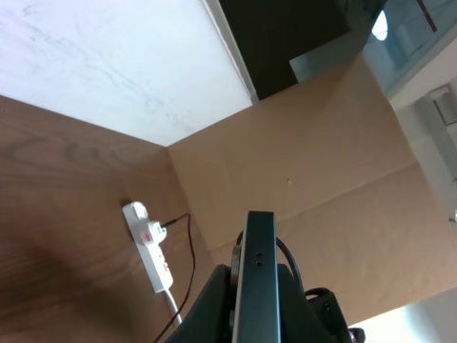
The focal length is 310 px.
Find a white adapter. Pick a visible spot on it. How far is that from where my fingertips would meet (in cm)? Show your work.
Where the fingertips would meet: at (249, 281), depth ~ 9.5 cm
White adapter: at (148, 232), depth ~ 66.4 cm
Ahead = object depth - fingertip depth = 66.4 - 9.5 = 56.9 cm
Right of the fingertips ~ -22.5 cm
Down from the fingertips ~ 9.8 cm
Straight-line distance = sqrt(ahead**2 + right**2 + down**2) = sqrt(56.9**2 + (-22.5)**2 + 9.8**2) = 62.0 cm
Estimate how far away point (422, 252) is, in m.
0.981
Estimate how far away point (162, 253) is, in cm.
72.4
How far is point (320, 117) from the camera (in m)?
1.037
